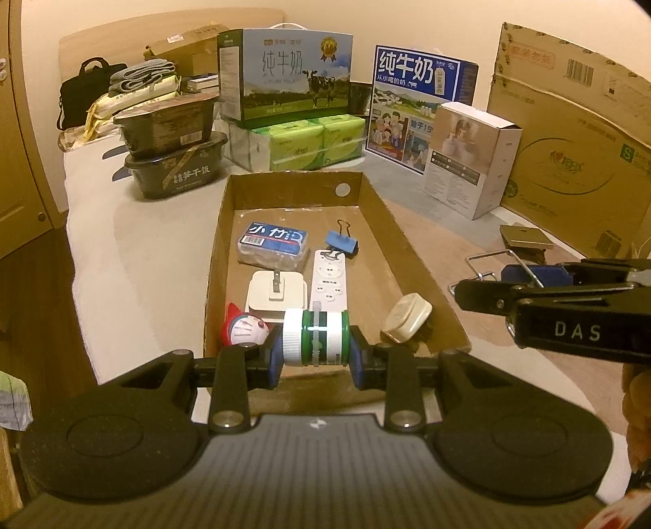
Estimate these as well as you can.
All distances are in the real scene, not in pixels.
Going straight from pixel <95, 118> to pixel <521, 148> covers 128.9 cm.
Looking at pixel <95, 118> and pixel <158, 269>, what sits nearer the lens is pixel <158, 269>.
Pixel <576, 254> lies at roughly 45.3 cm from the camera.
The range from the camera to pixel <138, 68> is 82.5 cm.
